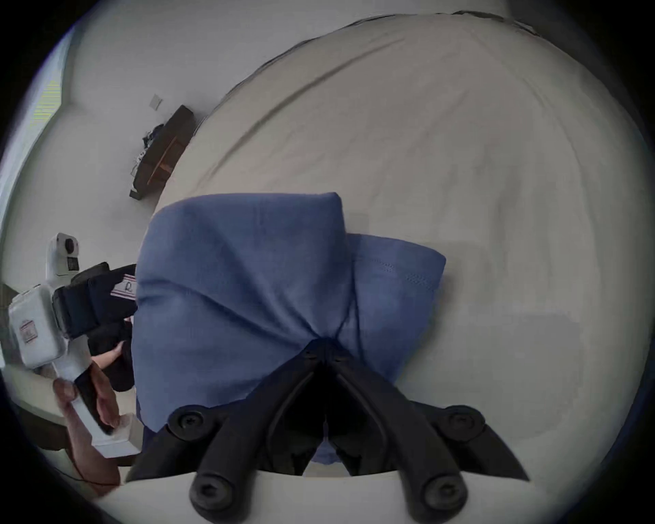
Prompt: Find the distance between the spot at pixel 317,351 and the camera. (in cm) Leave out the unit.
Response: 8.8

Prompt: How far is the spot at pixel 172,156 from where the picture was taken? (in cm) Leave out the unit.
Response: 101.0

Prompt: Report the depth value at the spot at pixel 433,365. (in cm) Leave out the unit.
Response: 8.4

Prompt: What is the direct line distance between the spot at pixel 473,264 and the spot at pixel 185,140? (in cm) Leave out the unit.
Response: 191.5

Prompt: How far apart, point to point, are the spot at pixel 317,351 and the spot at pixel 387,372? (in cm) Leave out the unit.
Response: 4.2

